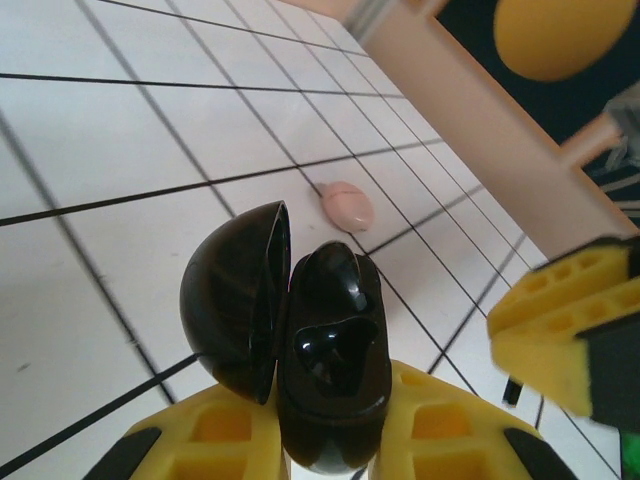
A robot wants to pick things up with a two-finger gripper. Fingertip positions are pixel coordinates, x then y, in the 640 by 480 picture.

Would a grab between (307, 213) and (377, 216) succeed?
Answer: Yes

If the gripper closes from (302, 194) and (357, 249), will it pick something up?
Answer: No

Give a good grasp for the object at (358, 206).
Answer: [[313, 182], [373, 240]]

